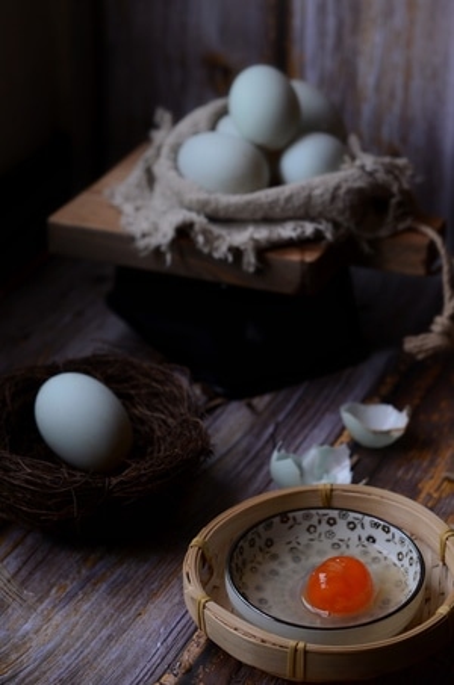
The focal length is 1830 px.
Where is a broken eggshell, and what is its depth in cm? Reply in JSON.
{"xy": [310, 466], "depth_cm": 102.5}
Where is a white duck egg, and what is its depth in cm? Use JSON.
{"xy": [83, 422], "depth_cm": 97.3}
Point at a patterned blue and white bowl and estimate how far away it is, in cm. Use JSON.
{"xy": [303, 551], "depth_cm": 94.2}
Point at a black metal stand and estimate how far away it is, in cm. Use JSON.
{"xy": [241, 328], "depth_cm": 111.4}
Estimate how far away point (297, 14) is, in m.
1.262
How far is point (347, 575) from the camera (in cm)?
90.4
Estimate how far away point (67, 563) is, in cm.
97.1
